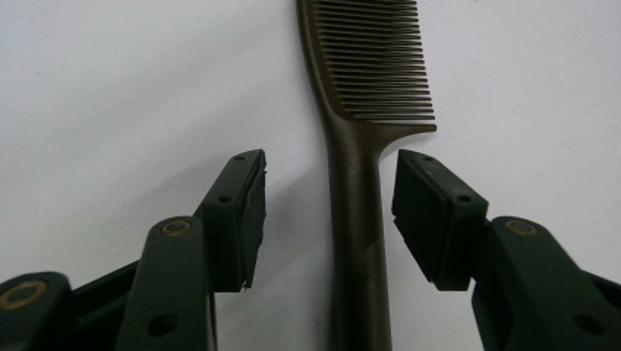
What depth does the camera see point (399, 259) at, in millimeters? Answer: Approximately 128 millimeters
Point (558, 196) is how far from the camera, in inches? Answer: Approximately 5.5 inches
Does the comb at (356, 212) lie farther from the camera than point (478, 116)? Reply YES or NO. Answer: NO
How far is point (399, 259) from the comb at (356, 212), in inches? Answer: Approximately 1.6 inches
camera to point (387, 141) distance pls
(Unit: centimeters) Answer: Approximately 11.3 centimeters
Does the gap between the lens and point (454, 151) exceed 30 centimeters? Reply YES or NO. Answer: NO
